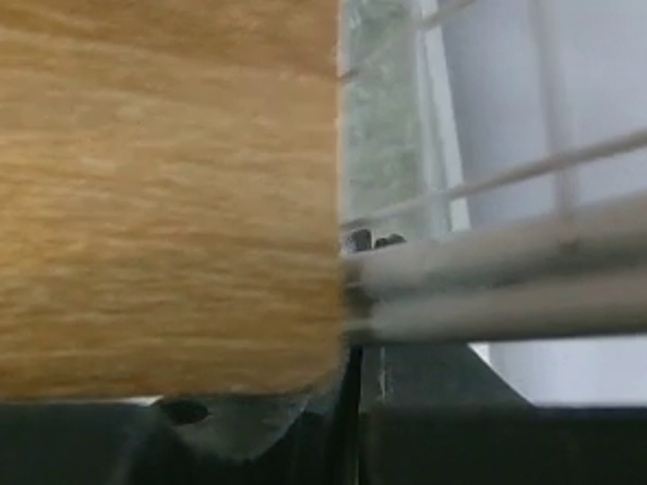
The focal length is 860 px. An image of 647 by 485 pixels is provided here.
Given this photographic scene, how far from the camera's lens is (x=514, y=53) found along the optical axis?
1.254ft

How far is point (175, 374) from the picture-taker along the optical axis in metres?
0.082

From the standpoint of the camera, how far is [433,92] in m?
0.392

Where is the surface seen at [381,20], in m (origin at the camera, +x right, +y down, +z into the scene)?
(0.026, -0.101, 0.383)

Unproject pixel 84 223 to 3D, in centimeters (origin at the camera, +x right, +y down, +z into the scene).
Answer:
(-2.1, -0.2, 7.9)

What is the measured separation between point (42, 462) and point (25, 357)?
0.148 ft

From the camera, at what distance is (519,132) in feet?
1.261

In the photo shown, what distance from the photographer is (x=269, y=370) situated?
87 mm

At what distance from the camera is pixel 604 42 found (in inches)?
13.40

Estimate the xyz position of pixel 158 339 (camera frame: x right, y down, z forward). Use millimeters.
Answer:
(-15, 9, 82)

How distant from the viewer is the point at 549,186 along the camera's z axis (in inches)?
14.90

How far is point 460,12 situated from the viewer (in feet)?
1.316

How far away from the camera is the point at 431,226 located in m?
0.381
